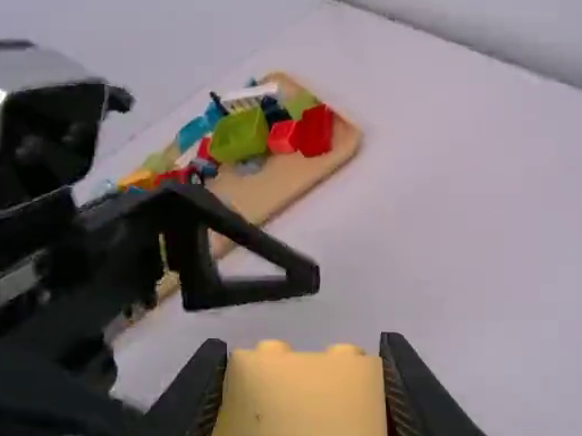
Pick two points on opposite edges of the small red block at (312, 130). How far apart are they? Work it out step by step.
Actual span ≈ 3.8 cm
Endpoints: (300, 130), (332, 130)
Apparent span = 332 − 300 = 32 px
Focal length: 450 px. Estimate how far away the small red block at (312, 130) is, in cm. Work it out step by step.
Distance from the camera = focal length × actual span ÷ apparent span = 450 × 3.8 ÷ 32 = 53.4 cm
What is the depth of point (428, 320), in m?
0.330
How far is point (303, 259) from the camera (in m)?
0.194
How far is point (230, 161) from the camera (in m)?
0.546
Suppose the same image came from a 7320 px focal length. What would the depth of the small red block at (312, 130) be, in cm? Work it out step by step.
Distance from the camera = focal length × actual span ÷ apparent span = 7320 × 3.8 ÷ 32 = 869.2 cm
